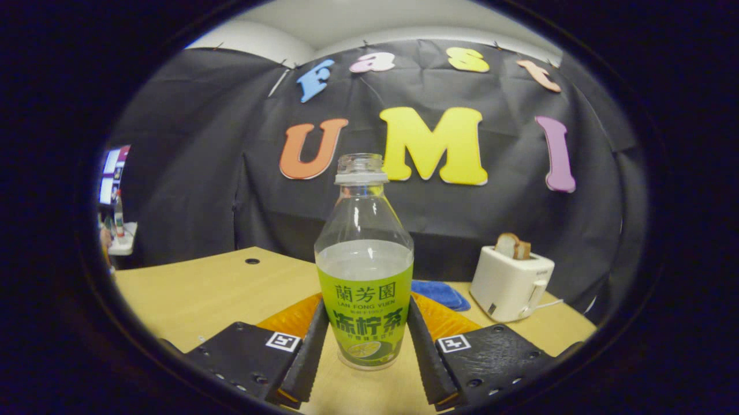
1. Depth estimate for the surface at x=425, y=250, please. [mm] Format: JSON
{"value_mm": 539}
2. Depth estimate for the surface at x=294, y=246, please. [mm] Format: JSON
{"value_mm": 716}
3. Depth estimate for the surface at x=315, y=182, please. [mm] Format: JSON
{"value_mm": 703}
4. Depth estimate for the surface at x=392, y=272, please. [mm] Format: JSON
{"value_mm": 97}
